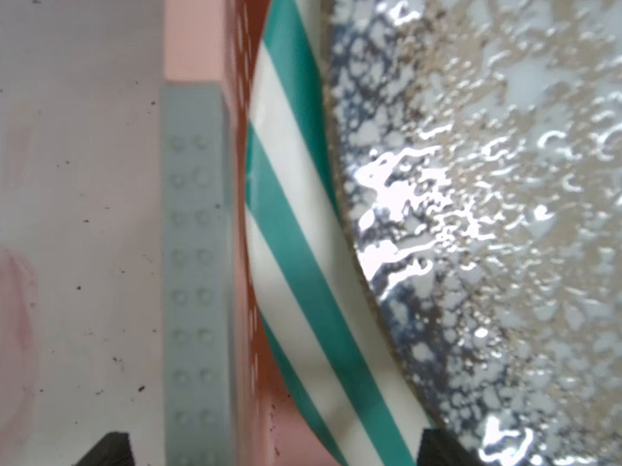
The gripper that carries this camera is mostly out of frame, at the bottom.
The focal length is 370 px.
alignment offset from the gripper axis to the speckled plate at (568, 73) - right: 72 millimetres, then up: 82 millimetres
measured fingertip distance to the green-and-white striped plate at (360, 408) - 33 millimetres
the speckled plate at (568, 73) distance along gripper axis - 36 millimetres
